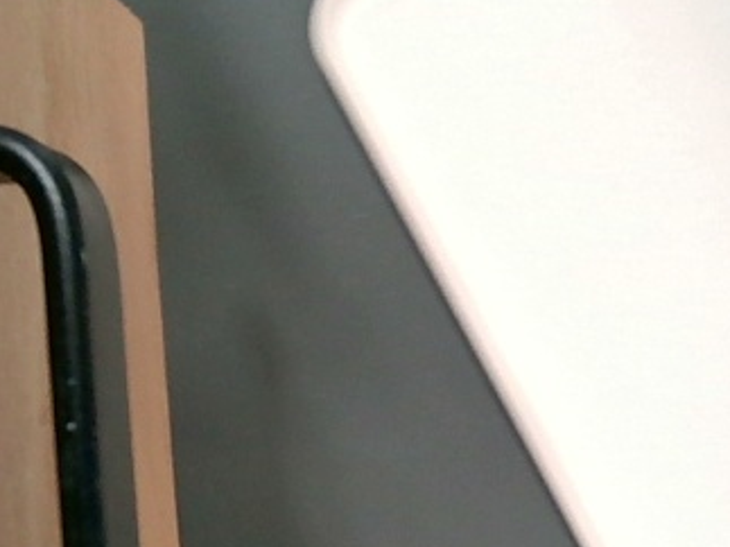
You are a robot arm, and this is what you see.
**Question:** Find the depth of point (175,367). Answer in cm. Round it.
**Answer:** Roughly 42 cm.

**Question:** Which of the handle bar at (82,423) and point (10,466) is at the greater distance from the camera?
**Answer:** It would be point (10,466).

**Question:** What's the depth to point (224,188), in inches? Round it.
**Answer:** Looks like 16 in.

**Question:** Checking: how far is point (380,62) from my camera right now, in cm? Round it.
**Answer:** Maybe 40 cm.

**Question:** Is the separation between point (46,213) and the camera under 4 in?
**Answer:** no

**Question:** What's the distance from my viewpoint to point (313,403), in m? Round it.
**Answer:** About 0.40 m.

